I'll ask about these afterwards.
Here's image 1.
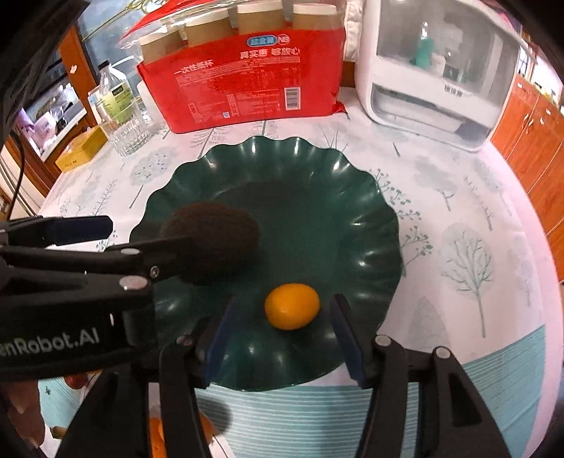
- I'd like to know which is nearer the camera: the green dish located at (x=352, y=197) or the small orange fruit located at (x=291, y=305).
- the small orange fruit
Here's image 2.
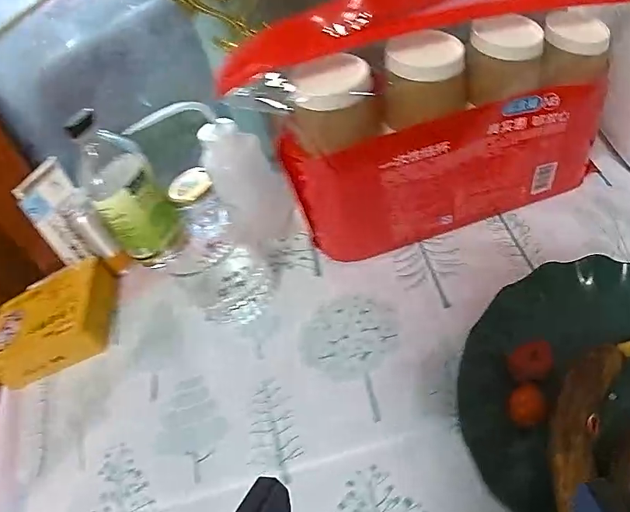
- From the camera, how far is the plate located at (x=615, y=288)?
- 33.6 cm
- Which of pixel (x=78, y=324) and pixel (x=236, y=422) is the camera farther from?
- pixel (x=78, y=324)
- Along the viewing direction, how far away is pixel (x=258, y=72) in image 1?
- 21.6 cm
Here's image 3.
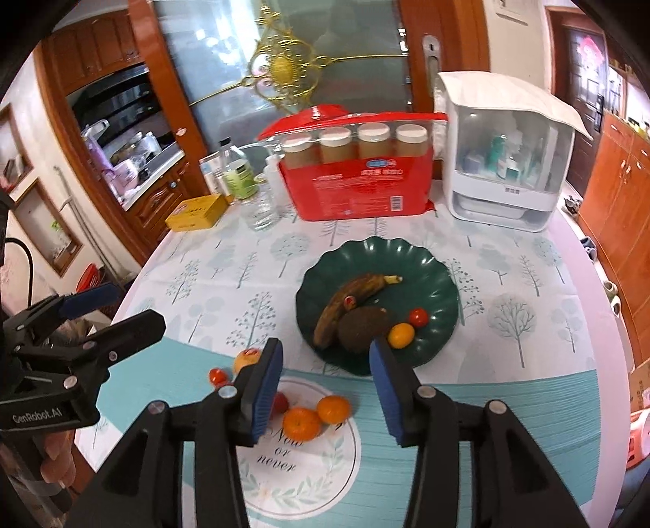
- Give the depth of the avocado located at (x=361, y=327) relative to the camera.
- 29.7 cm
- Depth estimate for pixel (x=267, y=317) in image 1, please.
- 15.4 cm
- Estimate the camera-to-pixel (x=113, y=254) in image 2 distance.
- 53.7 cm
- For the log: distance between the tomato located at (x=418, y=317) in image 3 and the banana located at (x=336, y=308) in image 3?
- 11.4 cm
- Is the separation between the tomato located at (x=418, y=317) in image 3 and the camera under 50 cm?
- yes
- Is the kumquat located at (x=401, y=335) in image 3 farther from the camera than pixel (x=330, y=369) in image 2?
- no
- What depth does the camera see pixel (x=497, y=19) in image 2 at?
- 31.4 cm
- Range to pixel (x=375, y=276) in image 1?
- 14.9 cm
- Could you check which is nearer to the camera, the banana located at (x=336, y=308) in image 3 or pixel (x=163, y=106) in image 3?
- the banana located at (x=336, y=308) in image 3
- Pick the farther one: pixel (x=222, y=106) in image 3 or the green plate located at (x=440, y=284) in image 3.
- pixel (x=222, y=106) in image 3
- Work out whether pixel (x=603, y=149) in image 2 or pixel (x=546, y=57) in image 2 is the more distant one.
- pixel (x=603, y=149) in image 2
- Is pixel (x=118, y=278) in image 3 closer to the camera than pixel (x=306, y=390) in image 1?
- no
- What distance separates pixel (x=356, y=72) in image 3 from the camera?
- 42.9 cm
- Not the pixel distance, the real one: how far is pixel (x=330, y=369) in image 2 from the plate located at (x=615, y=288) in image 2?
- 24.8 cm
